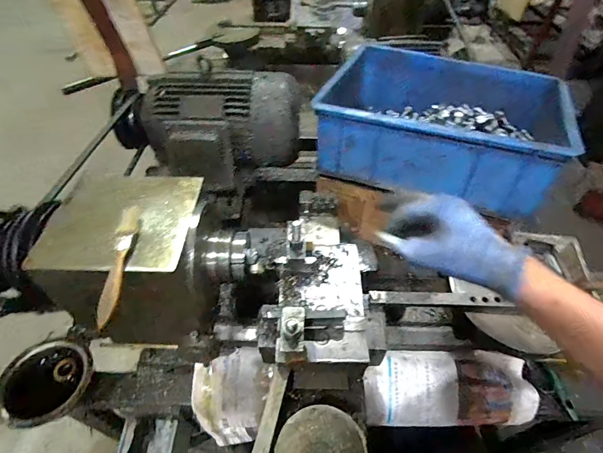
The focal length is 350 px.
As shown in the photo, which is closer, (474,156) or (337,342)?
(337,342)

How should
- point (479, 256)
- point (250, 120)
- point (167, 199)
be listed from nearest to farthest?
point (479, 256)
point (167, 199)
point (250, 120)

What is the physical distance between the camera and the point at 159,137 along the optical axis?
73.0 centimetres

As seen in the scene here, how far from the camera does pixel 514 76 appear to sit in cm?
69.2

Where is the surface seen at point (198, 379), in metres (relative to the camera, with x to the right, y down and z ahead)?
(-0.170, 0.253, 0.580)

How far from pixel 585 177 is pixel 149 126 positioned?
2.242m

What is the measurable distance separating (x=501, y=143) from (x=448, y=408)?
411 mm

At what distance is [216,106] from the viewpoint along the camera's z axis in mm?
672

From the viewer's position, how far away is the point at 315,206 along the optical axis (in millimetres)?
627

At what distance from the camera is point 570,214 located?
7.079ft

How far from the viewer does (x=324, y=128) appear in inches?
24.33

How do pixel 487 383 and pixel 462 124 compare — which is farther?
pixel 462 124

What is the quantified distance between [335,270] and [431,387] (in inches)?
9.96

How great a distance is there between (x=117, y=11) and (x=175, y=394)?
792 millimetres

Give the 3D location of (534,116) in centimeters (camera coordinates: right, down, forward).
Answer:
(46.8, -22.0, 70.4)

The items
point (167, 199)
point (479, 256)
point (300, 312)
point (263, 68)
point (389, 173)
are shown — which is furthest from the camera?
point (263, 68)

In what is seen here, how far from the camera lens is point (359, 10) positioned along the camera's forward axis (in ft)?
3.857

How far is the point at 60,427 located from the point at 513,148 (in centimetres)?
160.0

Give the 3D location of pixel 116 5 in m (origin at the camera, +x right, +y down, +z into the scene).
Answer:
(-0.396, -0.472, 0.751)

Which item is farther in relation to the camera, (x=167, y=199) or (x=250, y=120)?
(x=250, y=120)

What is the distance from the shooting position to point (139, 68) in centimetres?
85.8

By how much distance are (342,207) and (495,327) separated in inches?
13.53

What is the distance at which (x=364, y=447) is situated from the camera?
1.250 feet
